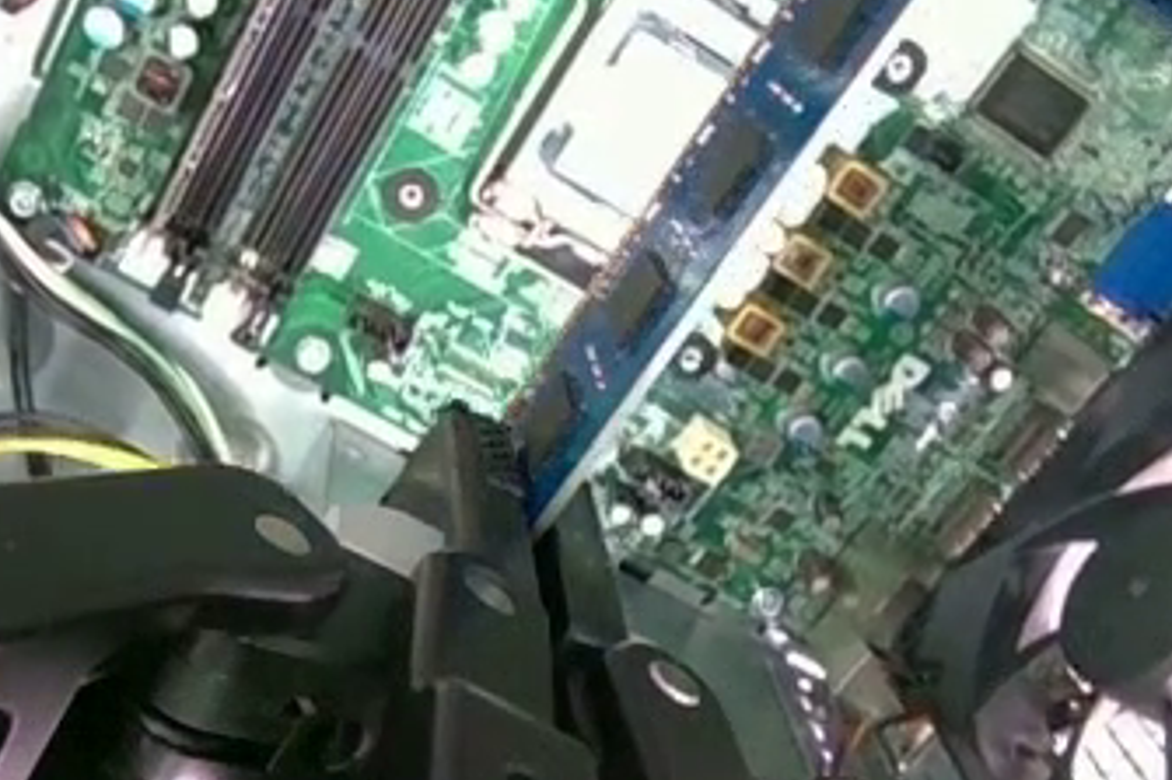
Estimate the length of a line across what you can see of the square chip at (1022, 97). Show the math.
Real size ≈ 2.0 cm
Edge pixels: (995, 77), (1068, 132)
Size in the image = sqrt((1068 - 995)^2 + (132 - 77)^2) = 91 px
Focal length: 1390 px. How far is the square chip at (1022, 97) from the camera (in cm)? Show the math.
Depth = focal length * real size / size in the image = 1390 * 2.0 / 91 = 30.5 cm
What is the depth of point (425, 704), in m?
0.10
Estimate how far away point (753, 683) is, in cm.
35.2
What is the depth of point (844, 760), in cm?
33.3
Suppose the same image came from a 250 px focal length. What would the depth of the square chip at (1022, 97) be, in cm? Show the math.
Depth = focal length * real size / size in the image = 250 * 2.0 / 91 = 5.5 cm
